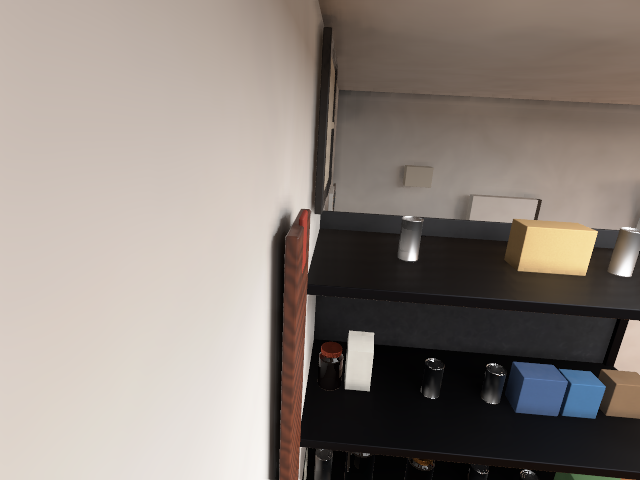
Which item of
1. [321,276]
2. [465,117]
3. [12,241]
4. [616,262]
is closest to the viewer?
[12,241]

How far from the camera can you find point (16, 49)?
86 millimetres

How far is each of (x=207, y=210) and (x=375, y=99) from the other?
2820 millimetres

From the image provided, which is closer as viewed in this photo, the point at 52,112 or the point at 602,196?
the point at 52,112

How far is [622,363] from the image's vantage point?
3089 mm

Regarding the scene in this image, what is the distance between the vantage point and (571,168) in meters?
2.844

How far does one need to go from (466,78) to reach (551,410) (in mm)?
1478

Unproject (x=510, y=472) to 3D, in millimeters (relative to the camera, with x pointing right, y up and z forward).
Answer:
(793, -968, 1551)

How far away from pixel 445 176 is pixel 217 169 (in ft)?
9.611

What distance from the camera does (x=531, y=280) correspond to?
1.059 metres

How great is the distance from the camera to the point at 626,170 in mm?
2822

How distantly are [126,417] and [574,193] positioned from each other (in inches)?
136.28

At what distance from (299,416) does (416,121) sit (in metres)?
2.608

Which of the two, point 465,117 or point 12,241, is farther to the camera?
point 465,117

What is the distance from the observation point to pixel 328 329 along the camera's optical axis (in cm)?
159.8

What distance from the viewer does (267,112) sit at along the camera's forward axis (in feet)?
1.179

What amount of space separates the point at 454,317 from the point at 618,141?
2.315 metres

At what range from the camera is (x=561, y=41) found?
1011 millimetres

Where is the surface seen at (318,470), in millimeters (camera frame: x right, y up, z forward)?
(-6, -887, 1434)

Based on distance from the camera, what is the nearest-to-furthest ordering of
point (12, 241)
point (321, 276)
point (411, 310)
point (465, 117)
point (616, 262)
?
point (12, 241) → point (321, 276) → point (616, 262) → point (411, 310) → point (465, 117)

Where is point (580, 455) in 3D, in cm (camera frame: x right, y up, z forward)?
(76.9, -63.6, 110.0)

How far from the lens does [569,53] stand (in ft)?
3.778

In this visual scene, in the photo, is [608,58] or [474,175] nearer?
[608,58]
